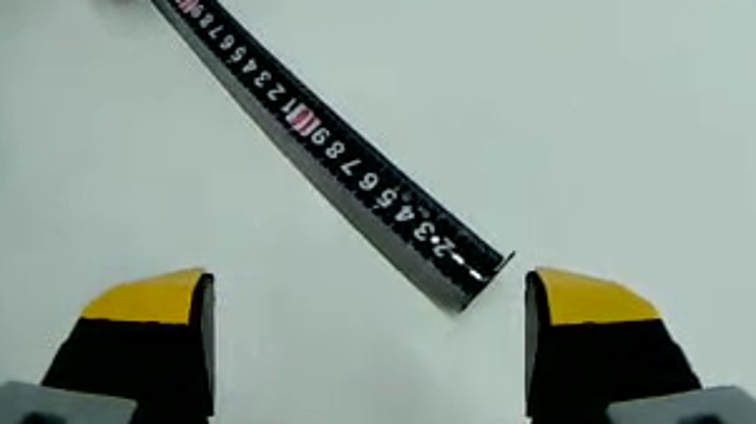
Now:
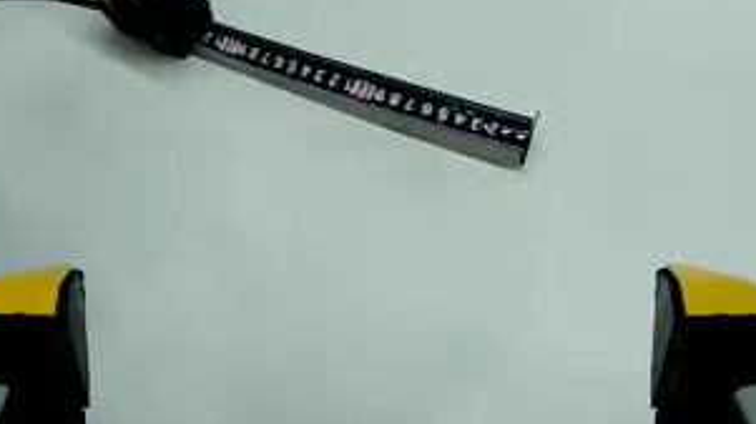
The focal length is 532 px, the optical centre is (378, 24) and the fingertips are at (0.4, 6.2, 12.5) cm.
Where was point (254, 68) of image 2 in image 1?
[198, 40]
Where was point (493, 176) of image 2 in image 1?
[415, 309]
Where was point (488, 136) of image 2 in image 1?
[430, 257]
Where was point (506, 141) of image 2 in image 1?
[450, 275]
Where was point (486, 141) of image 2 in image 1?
[424, 262]
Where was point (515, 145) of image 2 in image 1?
[459, 285]
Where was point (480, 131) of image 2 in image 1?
[424, 245]
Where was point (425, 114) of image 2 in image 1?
[364, 188]
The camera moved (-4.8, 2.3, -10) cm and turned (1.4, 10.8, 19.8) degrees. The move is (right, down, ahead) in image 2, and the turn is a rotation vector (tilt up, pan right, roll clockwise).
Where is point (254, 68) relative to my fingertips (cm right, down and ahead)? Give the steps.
Same point in image 1: (198, 40)
Lens distortion: small
Without the rotation = (198, 40) rotated by (-1.4, -10.8, -19.8) degrees = (99, 138)
Disparity in x = 99 - 254 = -155 px
Pixels from centre = 99 - 378 = -279 px
Depth = (focal length · move right - pixels from centre · move ahead) / disparity = (532 · (-4.8) - (-279) · (-10)) / (-155) = (-2553.6 - 2790) / (-155) = -5343.6 / (-155) = 34.5 cm
Right of the camera ≈ -8.2 cm
Down from the camera ≈ 3.0 cm
From the fingertips = (right, down, depth) - fingertips = (-8.2, 3.0, 34.5) - (0.4, 6.2, 12.5) = (-8.6, -3.2, 22.0) cm
Between the fingers? no
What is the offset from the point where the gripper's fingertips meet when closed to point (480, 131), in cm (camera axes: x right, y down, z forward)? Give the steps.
Same point in image 1: (424, 245)
Lens distortion: small
Without the rotation = (424, 245) rotated by (-1.4, -10.8, -19.8) degrees = (400, 246)
Disparity in y = 246 - 131 = 115 px
Pixels from centre = 246 - 24 = 222 px
Depth = (focal length · move down - pixels from centre · move ahead) / disparity = (532 · 2.3 - 222 · (-10)) / 115 = (1223.6 - (-2220)) / 115 = 3443.6 / 115 = 29.9 cm
Right of the camera ≈ 5.9 cm
Down from the camera ≈ 6.2 cm
From the fingertips = (right, down, depth) - fingertips = (5.9, 6.2, 29.9) - (0.4, 6.2, 12.5) = (5.5, 0.0, 17.4) cm
Between the fingers? no
